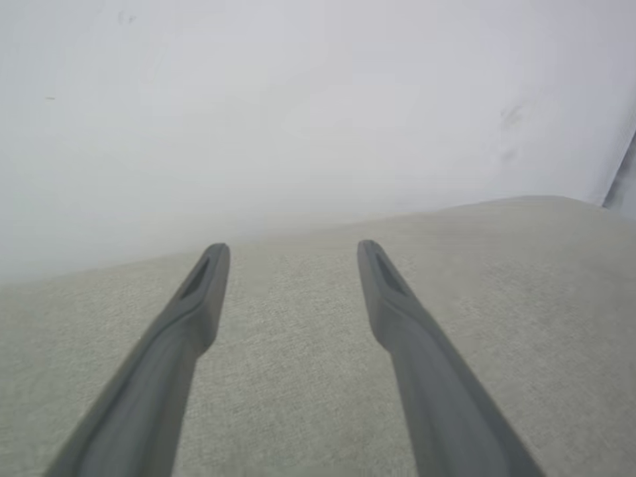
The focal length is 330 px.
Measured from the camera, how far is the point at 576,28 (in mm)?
664

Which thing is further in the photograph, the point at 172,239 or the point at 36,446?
the point at 172,239

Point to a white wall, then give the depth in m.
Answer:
[283, 100], 0.503 m

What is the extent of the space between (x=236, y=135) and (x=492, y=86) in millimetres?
524

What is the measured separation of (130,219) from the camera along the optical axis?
1.619 feet

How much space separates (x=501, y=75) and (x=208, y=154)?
1.962 feet

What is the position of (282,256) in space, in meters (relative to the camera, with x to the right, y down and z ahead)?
(-0.040, 0.020, 0.368)

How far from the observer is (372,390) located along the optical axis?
21.7 centimetres

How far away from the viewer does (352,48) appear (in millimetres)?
508

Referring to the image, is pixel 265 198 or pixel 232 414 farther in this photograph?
pixel 265 198

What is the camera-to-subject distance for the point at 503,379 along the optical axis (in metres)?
0.228

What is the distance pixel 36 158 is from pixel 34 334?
28.4 centimetres

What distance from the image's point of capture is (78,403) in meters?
0.200

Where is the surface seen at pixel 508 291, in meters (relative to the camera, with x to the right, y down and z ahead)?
(0.181, 0.050, 0.314)

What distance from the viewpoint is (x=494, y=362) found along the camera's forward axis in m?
0.240

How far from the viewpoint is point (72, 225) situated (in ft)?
1.528

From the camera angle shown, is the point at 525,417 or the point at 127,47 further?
the point at 127,47

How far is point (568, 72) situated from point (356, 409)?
883mm
